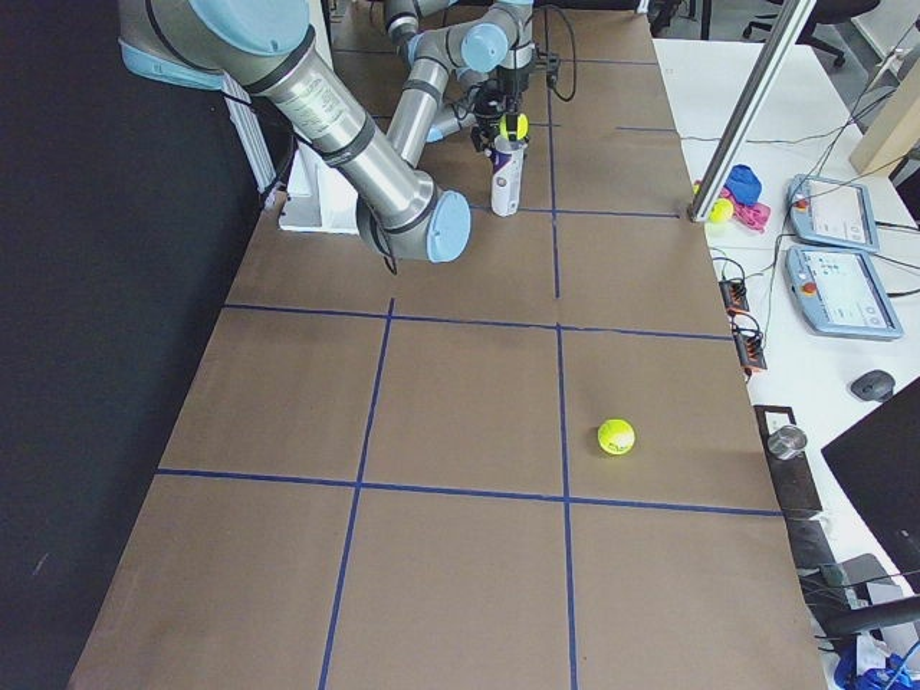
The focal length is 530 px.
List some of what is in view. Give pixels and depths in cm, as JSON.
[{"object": "pink cloth", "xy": [756, 216], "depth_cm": 157.3}, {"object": "blue cloth", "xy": [742, 181], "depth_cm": 167.1}, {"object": "small metal cup", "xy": [785, 442], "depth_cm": 107.9}, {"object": "aluminium frame post", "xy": [784, 32], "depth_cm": 102.9}, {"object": "black computer mouse", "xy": [873, 385], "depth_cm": 123.3}, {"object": "black computer monitor", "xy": [877, 460], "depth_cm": 88.4}]
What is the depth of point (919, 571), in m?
0.860
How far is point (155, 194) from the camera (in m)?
1.097
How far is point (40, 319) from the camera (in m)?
0.819
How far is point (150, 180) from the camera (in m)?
1.072
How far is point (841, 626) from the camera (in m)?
0.953
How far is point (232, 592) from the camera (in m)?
0.913
